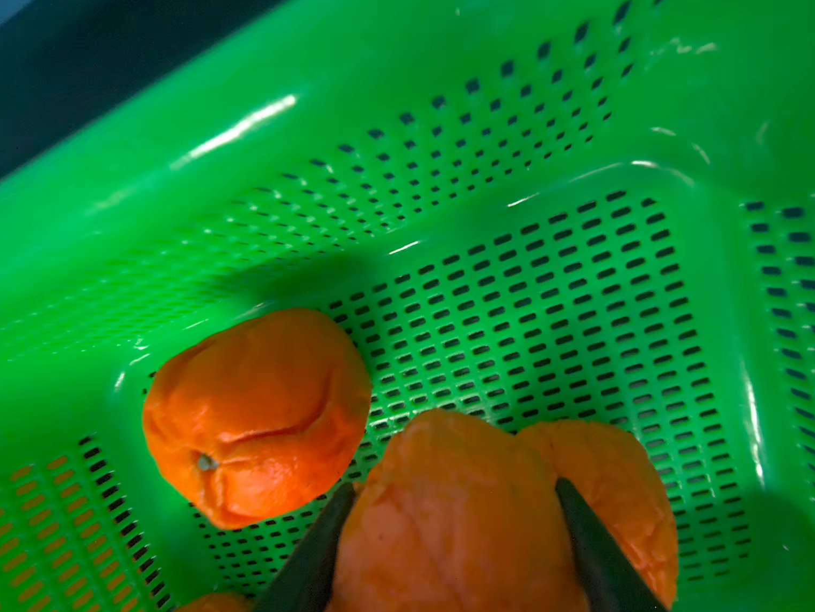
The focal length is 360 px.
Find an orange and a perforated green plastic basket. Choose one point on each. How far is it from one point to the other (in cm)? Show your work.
Orange: pixel (258, 405), depth ≈ 11.1 cm
Perforated green plastic basket: pixel (620, 212), depth ≈ 14.1 cm
Offset in the image plane ≈ 14.0 cm
Depth offset = 14.1 - 11.1 = 3.0 cm
Total distance = √(offset in the image plane² + depth offset²) = √(14.0² + 3.0²) = 14.3 cm
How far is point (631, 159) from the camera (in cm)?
13.2
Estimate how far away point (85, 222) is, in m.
0.078
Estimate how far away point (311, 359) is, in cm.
12.6
